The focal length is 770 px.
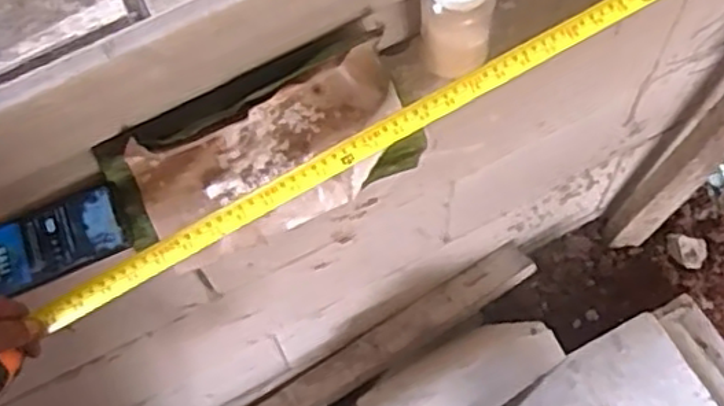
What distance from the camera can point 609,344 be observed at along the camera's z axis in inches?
44.80

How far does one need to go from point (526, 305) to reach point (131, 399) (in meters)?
0.67

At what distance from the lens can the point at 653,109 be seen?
42.23 inches

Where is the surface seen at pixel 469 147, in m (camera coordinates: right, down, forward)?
(0.122, -0.062, 0.879)

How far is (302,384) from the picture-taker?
123.7 centimetres

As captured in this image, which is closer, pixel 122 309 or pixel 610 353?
pixel 122 309

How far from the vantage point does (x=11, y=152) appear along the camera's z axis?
0.62 metres

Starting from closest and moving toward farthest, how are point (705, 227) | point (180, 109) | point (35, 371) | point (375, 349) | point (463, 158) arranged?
point (180, 109)
point (35, 371)
point (463, 158)
point (375, 349)
point (705, 227)

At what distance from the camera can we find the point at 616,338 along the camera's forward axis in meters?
1.14

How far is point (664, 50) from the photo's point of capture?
925 mm

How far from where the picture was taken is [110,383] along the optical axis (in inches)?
35.79

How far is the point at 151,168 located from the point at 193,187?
0.134ft

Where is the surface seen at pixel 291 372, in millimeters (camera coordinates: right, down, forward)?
(-114, 276, 1225)

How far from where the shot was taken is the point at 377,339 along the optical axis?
1222 mm

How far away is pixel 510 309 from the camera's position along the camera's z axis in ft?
4.29

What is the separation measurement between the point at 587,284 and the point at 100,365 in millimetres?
831

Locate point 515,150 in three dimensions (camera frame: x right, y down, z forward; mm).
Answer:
(189, -63, 952)

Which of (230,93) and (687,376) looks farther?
(687,376)

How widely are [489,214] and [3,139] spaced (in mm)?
680

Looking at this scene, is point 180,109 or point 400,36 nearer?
point 180,109

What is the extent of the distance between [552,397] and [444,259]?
0.26m

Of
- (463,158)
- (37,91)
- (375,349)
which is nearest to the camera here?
(37,91)

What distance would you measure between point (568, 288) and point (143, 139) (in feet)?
2.84
